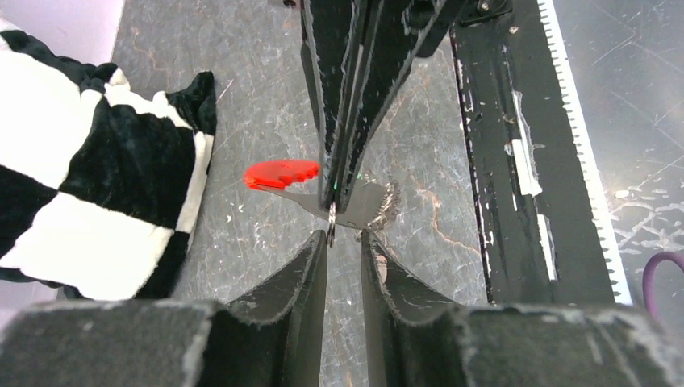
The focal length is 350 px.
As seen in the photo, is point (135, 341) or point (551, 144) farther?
point (551, 144)

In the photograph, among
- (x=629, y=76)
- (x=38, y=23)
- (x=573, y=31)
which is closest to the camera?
(x=629, y=76)

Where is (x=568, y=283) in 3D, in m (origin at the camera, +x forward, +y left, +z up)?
(0.356, -0.228, -0.091)

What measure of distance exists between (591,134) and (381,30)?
15.47 inches

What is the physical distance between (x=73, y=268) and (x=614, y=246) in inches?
24.61

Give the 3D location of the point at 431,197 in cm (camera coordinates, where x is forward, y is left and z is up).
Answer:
(43.4, -10.4, -0.4)

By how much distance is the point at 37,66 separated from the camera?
1.409 feet

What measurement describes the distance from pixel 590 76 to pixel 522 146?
11.6 cm

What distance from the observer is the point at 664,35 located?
39.6 centimetres

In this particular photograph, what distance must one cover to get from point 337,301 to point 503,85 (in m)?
0.346

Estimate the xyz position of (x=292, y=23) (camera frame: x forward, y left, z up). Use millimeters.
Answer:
(605, 96, 298)

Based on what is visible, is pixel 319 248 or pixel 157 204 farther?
pixel 157 204

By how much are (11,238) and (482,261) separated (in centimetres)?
54.7

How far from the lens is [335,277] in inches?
17.50

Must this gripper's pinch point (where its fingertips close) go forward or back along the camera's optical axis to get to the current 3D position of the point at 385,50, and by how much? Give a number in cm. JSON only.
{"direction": "back", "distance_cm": 4.3}

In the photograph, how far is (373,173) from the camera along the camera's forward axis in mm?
468

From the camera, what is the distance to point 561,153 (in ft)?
1.299

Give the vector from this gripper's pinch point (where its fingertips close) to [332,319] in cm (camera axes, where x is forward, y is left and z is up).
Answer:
(28.0, 1.6, -13.6)

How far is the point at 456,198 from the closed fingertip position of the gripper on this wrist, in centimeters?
30.5

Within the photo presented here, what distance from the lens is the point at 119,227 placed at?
43.6 centimetres

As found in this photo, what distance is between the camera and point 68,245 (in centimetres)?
42.2

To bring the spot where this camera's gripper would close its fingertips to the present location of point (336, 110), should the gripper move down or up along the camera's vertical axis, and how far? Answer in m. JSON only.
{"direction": "up", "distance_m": 0.047}

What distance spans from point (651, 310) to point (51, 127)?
672 millimetres

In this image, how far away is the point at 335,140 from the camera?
0.123m

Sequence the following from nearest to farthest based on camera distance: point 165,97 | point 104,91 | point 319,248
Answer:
point 319,248
point 104,91
point 165,97

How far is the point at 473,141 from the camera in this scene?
1.431ft

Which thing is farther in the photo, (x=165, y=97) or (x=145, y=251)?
(x=165, y=97)
